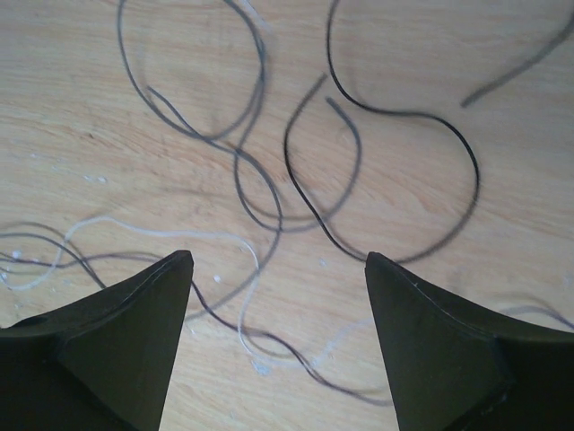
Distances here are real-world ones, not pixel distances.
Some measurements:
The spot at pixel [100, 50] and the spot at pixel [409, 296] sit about 13 in from each other.
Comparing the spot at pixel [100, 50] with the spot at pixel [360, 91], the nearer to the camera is the spot at pixel [360, 91].
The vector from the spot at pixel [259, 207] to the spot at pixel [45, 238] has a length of 9 in.
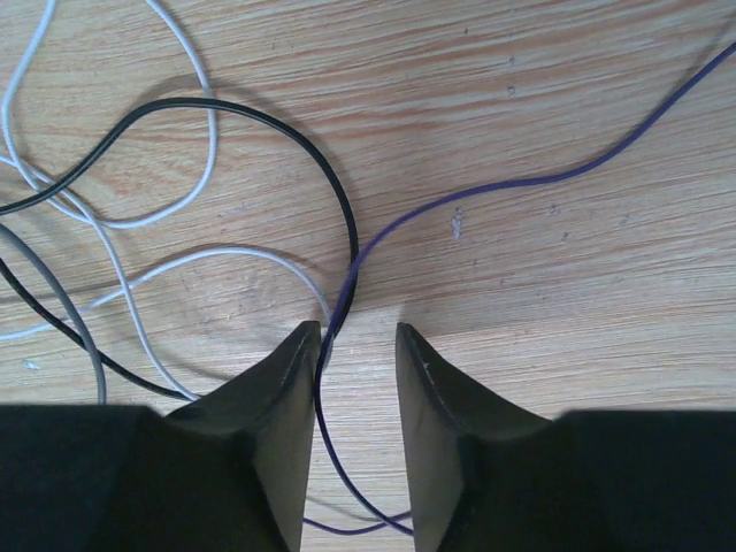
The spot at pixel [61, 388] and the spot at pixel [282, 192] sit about 5 in from each other.
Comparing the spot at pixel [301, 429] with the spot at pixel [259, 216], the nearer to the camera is the spot at pixel [301, 429].
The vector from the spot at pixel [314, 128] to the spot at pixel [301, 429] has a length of 3 in.
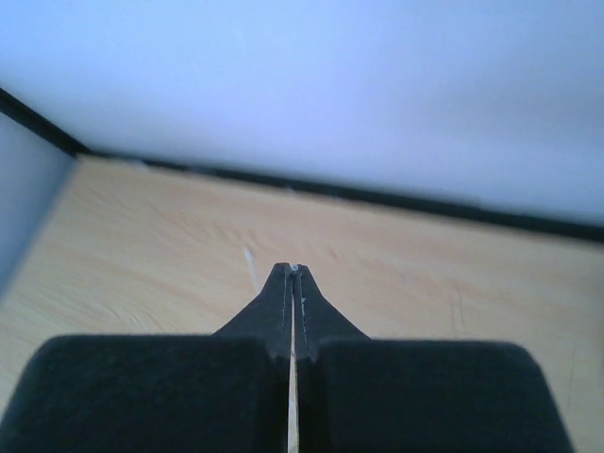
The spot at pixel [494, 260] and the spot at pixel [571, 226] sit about 4 in from each other.
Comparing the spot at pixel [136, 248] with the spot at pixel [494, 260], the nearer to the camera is the spot at pixel [494, 260].
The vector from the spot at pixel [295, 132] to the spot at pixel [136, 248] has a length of 13 in.
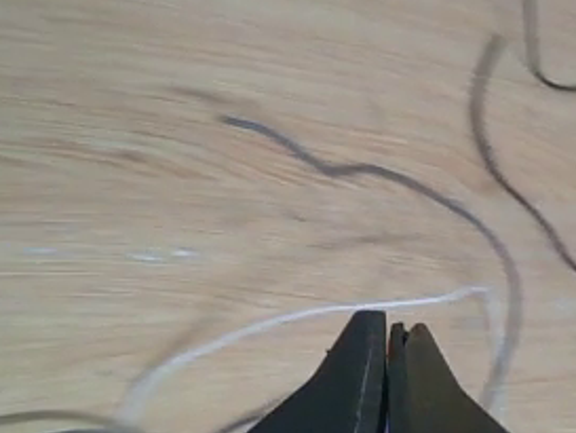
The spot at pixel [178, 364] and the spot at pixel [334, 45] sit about 6 in from each other.
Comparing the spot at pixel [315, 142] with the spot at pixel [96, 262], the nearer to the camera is the spot at pixel [96, 262].
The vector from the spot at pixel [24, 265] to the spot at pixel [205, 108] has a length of 4 in.
